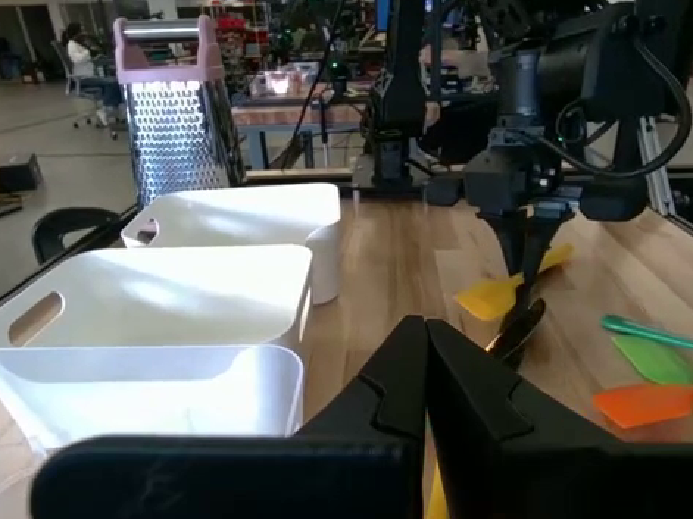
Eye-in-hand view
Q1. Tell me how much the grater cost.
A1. Can't tell from the photo.

Q2. What's the depth to the point at [499, 296], in centimetres?
A2. 42.5

Q3. The surface at [633, 203] and the point at [499, 296]: distance, in centimetres?
A3. 13.5

Q4. For this image, determine the depth of the surface at [633, 203]. Answer in centimetres.
A4. 34.5

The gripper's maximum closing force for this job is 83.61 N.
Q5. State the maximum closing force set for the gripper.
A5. 83.61 N

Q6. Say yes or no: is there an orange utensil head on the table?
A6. Yes, there is.

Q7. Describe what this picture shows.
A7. Two black robot grippers reach over a wooden tabletop holding white bins, a metal grater with a pink top and several colorful utensils, with a cluttered workspace behind.

